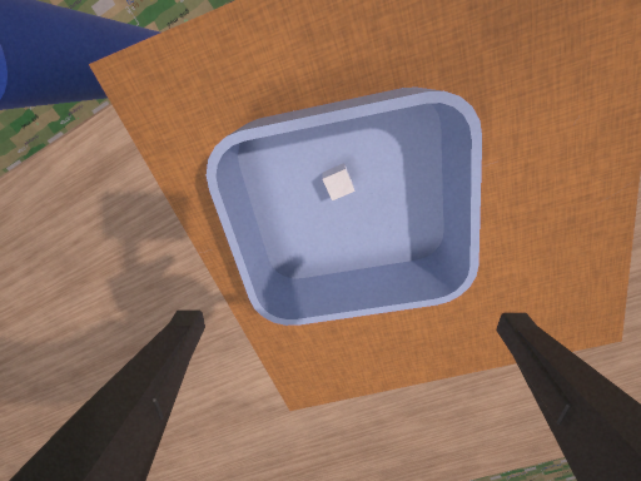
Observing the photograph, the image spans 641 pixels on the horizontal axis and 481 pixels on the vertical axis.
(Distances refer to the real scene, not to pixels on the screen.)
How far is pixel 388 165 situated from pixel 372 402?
12.56 inches

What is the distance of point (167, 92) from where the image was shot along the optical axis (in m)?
0.264

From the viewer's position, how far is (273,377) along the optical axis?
0.414 metres

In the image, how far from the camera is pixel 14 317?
375 mm

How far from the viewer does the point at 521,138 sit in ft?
0.908

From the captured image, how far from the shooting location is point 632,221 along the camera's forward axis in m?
0.310

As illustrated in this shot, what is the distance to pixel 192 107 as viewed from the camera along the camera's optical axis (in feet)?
0.882

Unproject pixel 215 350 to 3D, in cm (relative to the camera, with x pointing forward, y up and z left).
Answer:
(39.4, -13.3, 12.7)

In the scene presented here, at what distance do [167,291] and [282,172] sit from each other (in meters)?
0.189

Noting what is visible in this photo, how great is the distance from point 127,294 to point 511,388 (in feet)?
1.579

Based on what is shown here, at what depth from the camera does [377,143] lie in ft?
0.910

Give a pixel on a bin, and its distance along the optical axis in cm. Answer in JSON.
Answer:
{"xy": [362, 232], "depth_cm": 31.6}

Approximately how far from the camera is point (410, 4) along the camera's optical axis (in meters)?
0.235

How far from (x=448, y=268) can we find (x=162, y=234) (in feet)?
0.907

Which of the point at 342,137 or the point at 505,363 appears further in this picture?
the point at 505,363

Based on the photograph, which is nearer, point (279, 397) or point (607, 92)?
point (607, 92)

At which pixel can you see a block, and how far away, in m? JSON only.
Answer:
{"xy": [338, 182], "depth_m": 0.272}

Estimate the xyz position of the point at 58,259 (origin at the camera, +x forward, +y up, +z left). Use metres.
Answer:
(0.339, -0.020, 0.273)

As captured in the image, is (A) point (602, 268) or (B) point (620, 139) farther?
(A) point (602, 268)
